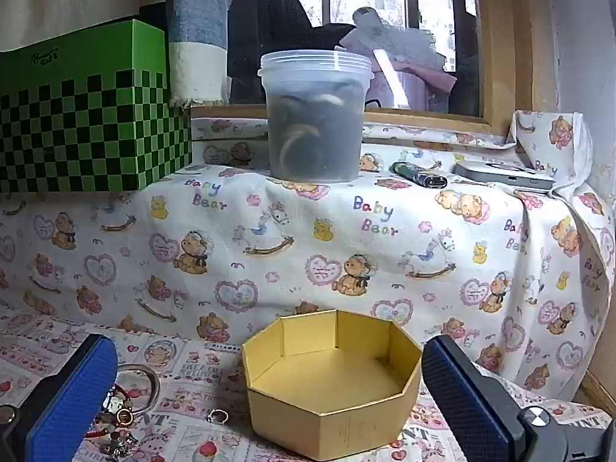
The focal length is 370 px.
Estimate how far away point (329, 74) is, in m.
0.25
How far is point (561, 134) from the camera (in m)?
0.27
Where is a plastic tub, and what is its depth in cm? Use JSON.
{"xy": [315, 88], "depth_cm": 25.9}
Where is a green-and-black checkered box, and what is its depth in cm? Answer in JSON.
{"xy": [76, 113], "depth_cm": 24.5}
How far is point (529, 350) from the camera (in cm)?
27.8
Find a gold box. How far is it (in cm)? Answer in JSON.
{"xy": [331, 379], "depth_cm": 25.7}
